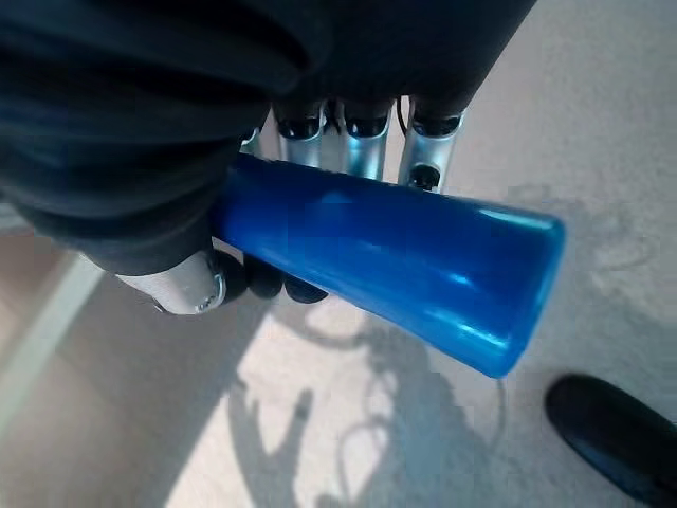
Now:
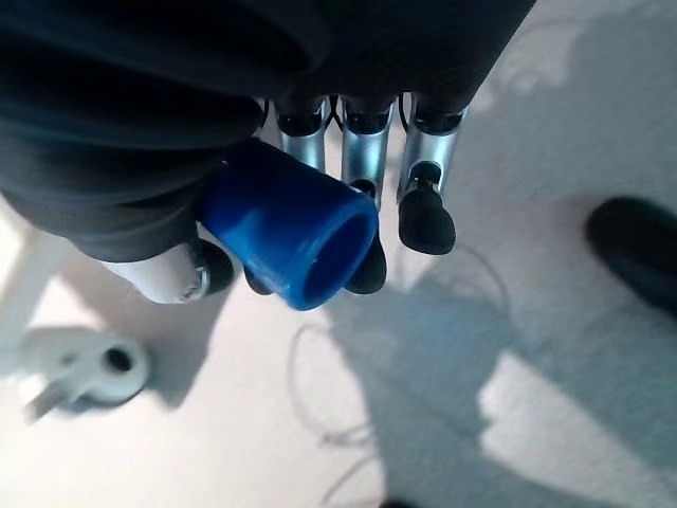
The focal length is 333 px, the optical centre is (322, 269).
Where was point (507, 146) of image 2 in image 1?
hidden
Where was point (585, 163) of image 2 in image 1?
hidden
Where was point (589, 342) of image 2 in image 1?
out of view
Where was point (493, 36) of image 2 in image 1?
on the gripper
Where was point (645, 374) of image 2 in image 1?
out of view
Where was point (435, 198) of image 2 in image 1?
on the gripper
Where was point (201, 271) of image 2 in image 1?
on the gripper
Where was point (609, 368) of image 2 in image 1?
out of view
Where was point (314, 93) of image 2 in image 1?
on the gripper
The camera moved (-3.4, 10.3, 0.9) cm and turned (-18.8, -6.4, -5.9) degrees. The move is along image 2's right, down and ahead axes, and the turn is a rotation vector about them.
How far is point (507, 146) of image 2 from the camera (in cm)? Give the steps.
Same point in image 1: hidden, so can't triangulate
Estimated depth ≈ 35.9 cm
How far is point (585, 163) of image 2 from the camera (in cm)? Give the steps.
Same point in image 1: hidden, so can't triangulate
Estimated depth ≈ 33.4 cm
